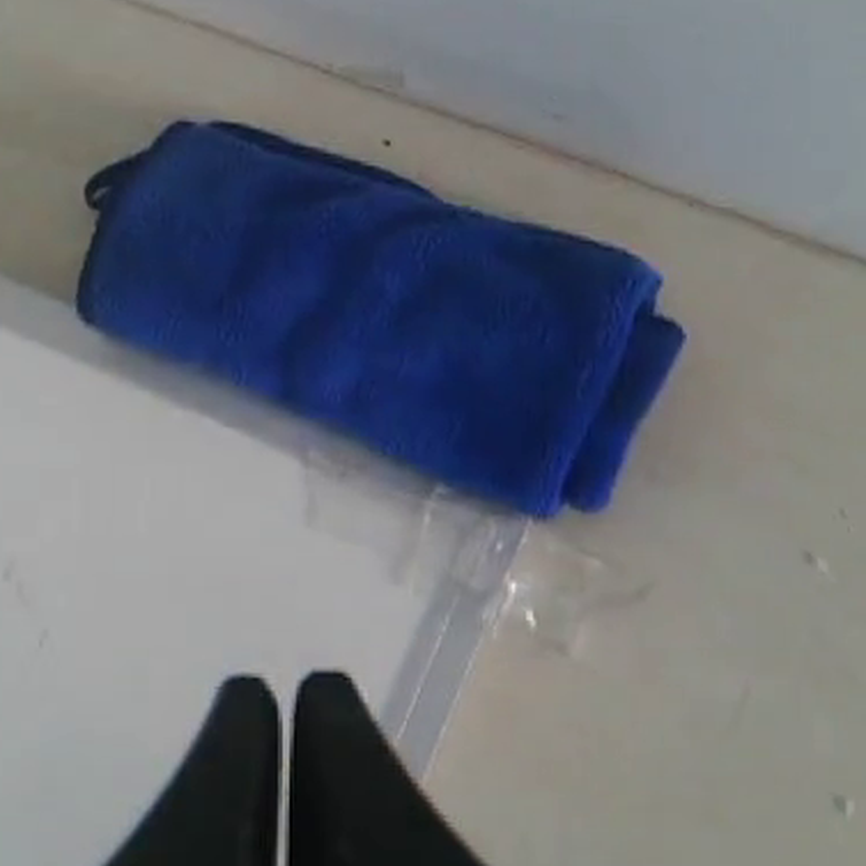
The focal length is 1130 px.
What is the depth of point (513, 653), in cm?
29.6
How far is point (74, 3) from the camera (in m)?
0.37
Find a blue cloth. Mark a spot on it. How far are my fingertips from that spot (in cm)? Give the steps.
Where the fingertips would meet: at (288, 755), depth ≈ 12.0 cm
Blue cloth: at (377, 315), depth ≈ 28.5 cm
Forward = object depth - fingertip depth = 28.5 - 12.0 = 16.5 cm
Right of the fingertips ≈ 2.2 cm
Down from the fingertips ≈ -6.7 cm
Distance = √(forward² + right² + down²) = √(16.5² + 2.2² + (-6.7)²) = 17.9 cm
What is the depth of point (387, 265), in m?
0.29
